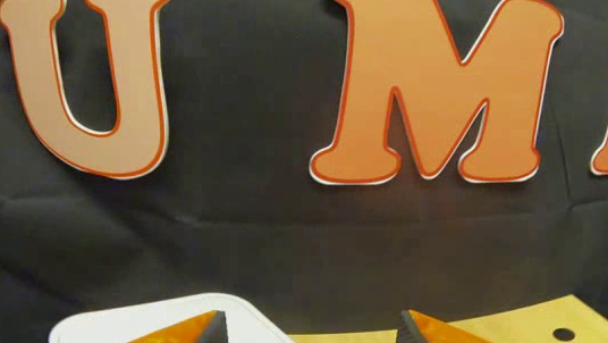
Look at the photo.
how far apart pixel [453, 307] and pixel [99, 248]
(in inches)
26.3 inches
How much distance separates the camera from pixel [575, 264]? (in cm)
63.9 centimetres
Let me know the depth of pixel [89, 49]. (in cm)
40.3 centimetres
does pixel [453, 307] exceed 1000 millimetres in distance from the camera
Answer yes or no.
No
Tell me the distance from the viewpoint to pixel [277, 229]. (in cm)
52.5 centimetres
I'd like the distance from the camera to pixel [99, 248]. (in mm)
529 millimetres
